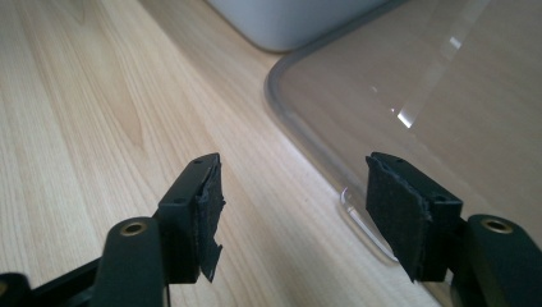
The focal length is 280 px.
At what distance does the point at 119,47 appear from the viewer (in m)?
0.213

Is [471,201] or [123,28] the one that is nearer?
[471,201]

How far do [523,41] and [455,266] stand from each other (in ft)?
0.733

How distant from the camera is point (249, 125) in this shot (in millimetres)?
173

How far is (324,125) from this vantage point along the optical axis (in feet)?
0.558

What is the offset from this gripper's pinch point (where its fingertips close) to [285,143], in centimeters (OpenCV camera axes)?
(0.0, -1.2, 5.4)

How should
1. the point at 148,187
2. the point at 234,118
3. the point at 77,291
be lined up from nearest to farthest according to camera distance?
1. the point at 77,291
2. the point at 148,187
3. the point at 234,118

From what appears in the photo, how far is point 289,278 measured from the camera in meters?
0.129

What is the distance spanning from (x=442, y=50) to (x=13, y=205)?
11.36 inches

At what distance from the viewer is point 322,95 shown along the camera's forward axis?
0.182 metres

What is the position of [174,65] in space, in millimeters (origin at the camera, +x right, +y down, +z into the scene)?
(-70, -63, 201)

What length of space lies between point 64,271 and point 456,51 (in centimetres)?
27.6

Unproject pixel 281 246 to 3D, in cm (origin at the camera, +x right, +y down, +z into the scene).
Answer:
(0.6, 4.6, 13.7)

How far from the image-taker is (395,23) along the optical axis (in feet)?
0.708

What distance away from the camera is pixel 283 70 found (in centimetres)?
18.8

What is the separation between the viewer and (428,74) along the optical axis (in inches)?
7.44

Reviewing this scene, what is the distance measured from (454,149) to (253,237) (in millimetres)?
125

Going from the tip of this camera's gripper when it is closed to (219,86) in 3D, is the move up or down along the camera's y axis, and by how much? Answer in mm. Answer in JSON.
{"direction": "up", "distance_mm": 52}

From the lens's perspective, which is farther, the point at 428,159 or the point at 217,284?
the point at 428,159

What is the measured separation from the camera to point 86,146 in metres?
0.168

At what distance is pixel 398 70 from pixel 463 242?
155 millimetres

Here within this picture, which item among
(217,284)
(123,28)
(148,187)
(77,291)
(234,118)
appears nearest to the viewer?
(77,291)

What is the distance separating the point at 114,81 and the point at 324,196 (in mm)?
164

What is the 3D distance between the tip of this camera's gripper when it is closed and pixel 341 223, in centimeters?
5.0

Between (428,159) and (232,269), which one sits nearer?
(232,269)

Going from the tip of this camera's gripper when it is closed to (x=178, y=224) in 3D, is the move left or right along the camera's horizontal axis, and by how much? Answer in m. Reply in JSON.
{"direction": "left", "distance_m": 0.032}

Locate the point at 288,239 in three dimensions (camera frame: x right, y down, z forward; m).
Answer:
(0.009, 0.043, 0.138)
